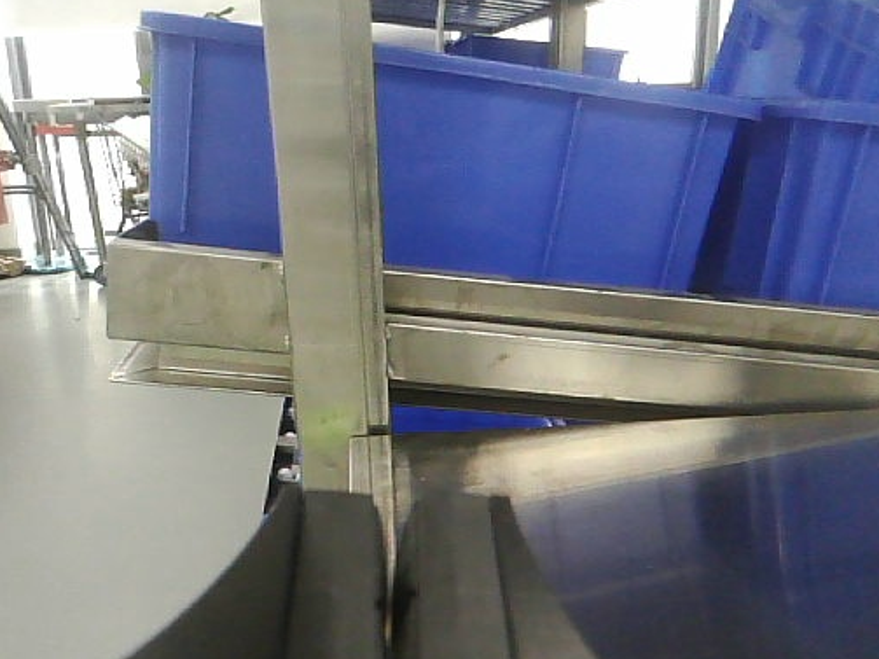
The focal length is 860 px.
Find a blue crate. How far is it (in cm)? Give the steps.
Position in the image: (839, 226)
Edges: (829, 305), (848, 103)
Size in pixels = sqrt((848 - 829)**2 + (305 - 103)**2) = 203 px
True size ~ 14.5 cm
Depth = focal length * true size / size in pixels = 860 * 14.5 / 203 = 61.4 cm
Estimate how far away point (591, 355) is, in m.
0.581
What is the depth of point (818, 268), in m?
0.642
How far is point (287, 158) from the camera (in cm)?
53.6
